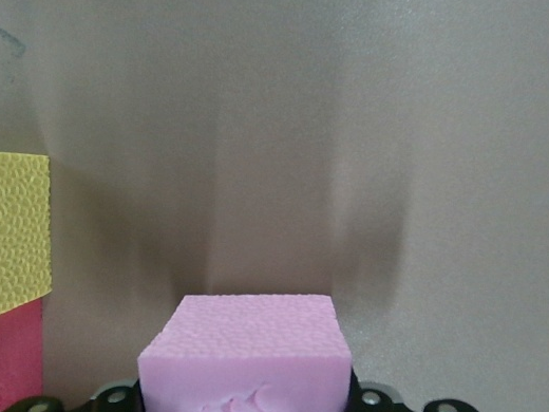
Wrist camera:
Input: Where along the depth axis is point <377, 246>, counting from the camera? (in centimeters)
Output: Estimated at 16.8 cm.
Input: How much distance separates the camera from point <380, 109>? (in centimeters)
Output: The camera is 16.3 cm from point <380, 109>.
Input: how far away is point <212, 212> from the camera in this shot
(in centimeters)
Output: 17.2 cm or so.
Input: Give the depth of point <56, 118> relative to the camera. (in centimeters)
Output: Maybe 17.5 cm.
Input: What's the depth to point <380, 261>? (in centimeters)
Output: About 16.8 cm from the camera.
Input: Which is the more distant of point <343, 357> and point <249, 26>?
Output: Point <249, 26> is farther.
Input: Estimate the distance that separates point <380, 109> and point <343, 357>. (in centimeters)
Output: About 9.8 cm apart.
